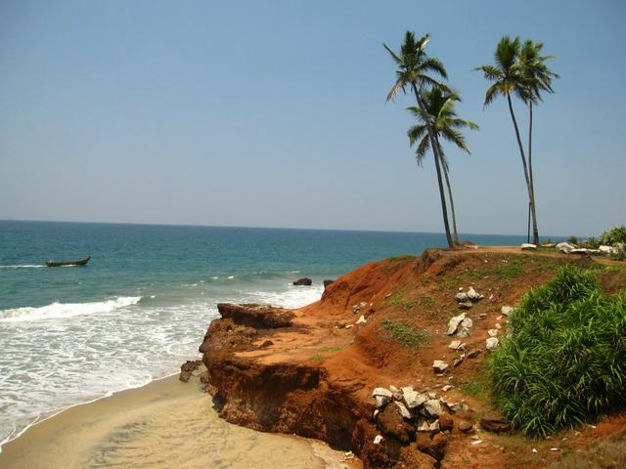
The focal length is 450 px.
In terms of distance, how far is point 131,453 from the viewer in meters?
11.0

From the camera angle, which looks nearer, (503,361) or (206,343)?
(503,361)

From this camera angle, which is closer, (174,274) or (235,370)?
(235,370)

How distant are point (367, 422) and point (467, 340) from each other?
3.80 m

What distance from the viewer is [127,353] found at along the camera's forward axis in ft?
62.5

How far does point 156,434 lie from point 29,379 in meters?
6.80

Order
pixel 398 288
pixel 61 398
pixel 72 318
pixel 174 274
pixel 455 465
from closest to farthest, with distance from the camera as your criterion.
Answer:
1. pixel 455 465
2. pixel 61 398
3. pixel 398 288
4. pixel 72 318
5. pixel 174 274

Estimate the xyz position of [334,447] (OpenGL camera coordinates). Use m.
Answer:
(0.52, -5.26, -11.04)

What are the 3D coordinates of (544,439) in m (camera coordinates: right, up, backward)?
(4.32, -3.83, -8.34)

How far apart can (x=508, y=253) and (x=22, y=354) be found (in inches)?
769

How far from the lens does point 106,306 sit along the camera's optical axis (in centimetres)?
2902

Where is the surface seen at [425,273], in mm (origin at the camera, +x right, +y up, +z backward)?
(4016, -1373, -15883)

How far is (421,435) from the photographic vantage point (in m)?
9.45

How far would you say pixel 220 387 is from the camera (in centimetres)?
1338

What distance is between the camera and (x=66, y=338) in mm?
20938

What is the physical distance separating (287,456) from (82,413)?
6.81 m

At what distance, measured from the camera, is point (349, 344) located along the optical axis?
1386cm

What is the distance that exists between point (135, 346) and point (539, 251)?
17487 millimetres

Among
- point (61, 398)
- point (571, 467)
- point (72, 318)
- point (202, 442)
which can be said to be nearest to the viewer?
point (571, 467)

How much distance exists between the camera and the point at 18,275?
43781 mm

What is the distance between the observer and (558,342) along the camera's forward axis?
9.41m

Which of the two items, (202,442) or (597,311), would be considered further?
(202,442)

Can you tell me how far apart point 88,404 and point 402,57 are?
20667 millimetres
